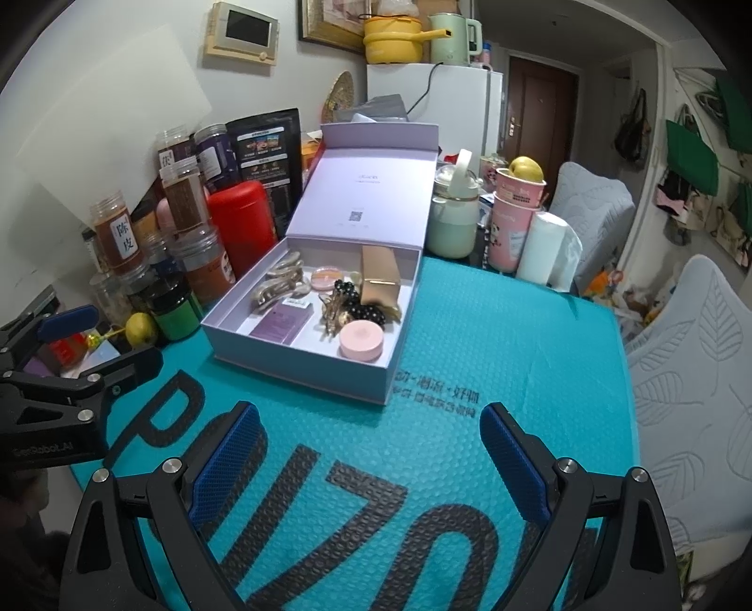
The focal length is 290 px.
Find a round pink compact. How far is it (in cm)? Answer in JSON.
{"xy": [361, 338], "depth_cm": 32.1}
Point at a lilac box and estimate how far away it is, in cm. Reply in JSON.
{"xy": [369, 187], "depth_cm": 44.7}
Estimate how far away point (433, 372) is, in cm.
31.3
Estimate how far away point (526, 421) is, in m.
0.258
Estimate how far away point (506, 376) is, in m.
0.302
